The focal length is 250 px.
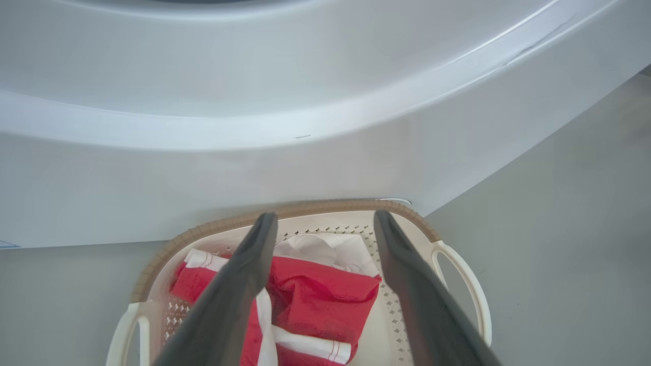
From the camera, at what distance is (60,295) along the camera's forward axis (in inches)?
11.72

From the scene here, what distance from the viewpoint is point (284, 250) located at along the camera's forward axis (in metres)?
0.300

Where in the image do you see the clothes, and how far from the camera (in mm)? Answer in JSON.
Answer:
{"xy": [320, 299], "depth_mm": 270}

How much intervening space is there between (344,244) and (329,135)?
184 mm

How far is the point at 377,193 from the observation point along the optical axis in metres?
0.293

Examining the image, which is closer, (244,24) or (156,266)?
(244,24)

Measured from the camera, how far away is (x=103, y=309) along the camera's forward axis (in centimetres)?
30.4

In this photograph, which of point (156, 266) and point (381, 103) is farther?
point (156, 266)

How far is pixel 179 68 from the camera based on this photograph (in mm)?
135

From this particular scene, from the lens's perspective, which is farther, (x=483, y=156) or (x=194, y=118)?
(x=483, y=156)

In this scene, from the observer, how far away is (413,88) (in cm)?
15.9

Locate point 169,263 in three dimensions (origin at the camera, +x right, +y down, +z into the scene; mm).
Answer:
(-146, 62, 225)

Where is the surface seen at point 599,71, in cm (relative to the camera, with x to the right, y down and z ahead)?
(19.7, -9.1, 16.7)

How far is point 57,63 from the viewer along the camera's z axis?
117 mm

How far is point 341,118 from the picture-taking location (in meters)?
0.173

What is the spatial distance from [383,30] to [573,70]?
14.0 cm

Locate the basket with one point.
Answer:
(458, 265)

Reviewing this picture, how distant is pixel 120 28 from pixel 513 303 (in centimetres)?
65.2

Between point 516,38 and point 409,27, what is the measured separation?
6.0cm
